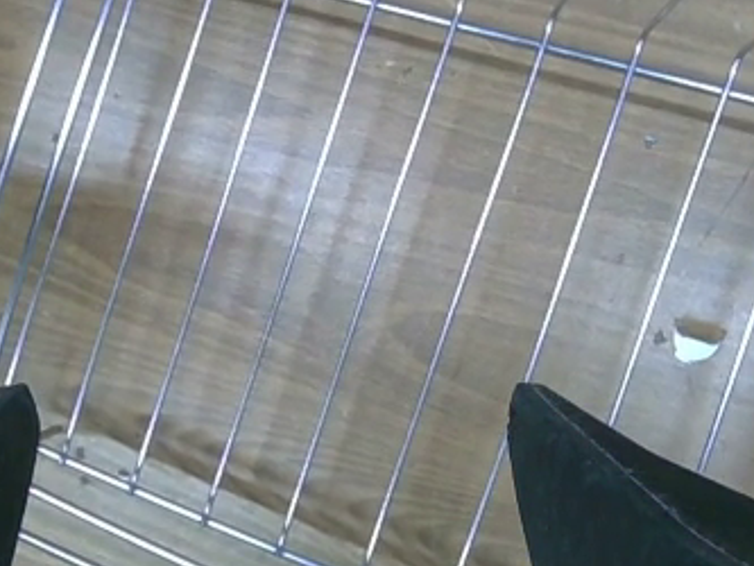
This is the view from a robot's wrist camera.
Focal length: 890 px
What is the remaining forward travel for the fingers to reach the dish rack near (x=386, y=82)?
19.5 cm
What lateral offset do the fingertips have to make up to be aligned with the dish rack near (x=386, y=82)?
3.8 cm to the right
